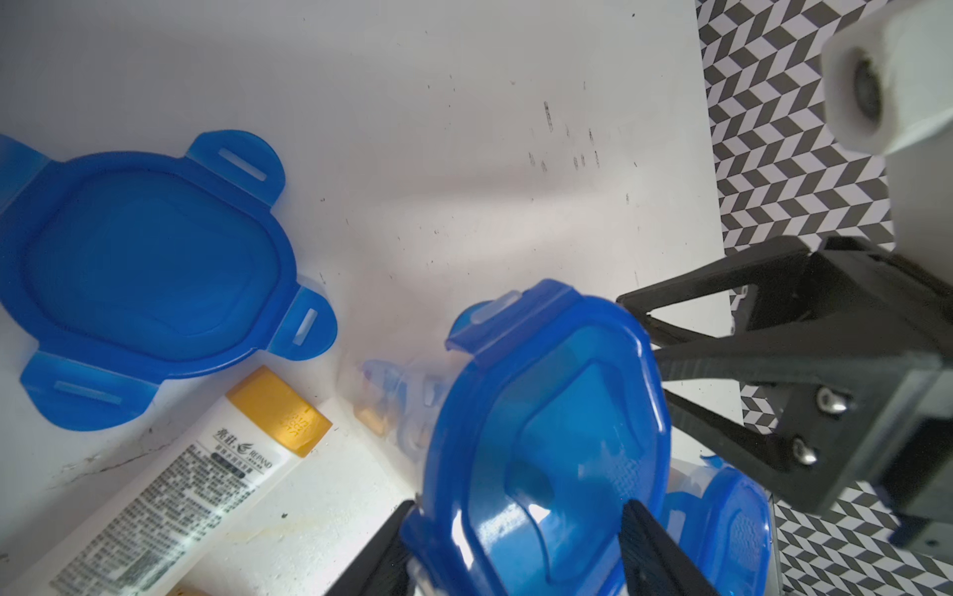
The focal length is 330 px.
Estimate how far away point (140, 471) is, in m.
0.143
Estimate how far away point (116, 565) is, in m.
0.126
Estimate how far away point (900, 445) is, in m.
0.091
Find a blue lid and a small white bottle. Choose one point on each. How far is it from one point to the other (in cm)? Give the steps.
Blue lid: at (150, 286), depth ≈ 13.9 cm
Small white bottle: at (134, 549), depth ≈ 12.9 cm
Offset in the image plane ≈ 9.6 cm
Depth offset = 13.9 − 12.9 = 1.0 cm
Straight-line distance = √(offset in the image plane² + depth offset²) = √(9.6² + 1.0²) = 9.7 cm
